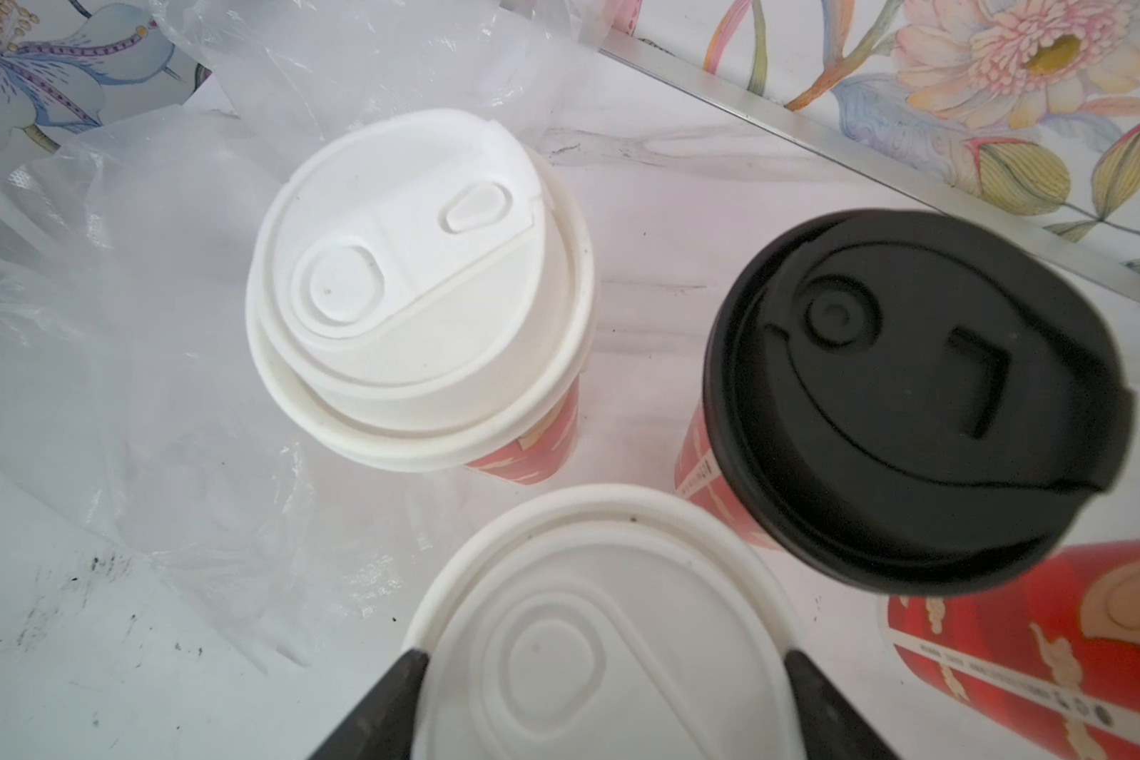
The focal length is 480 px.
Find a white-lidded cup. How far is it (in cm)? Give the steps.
Pixel: (424, 287)
Opposite edges: (405, 471), (439, 110)
Size in the image = √((439 - 405)² + (471 - 110)²) = 363 px
Physical size ≈ 8.1 cm
Distance from the camera = focal length · physical size / size in the image = 480 · 8.1 / 363 = 10.7 cm
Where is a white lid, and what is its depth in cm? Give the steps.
Pixel: (609, 733)
Opposite edges: (425, 678), (783, 666)
Size in the image = √((783 - 425)² + (678 - 666)²) = 358 px
Physical size ≈ 6.5 cm
Distance from the camera = focal length · physical size / size in the image = 480 · 6.5 / 358 = 8.7 cm
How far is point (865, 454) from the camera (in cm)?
9.6
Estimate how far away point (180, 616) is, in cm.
25.9
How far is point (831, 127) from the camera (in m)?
0.360
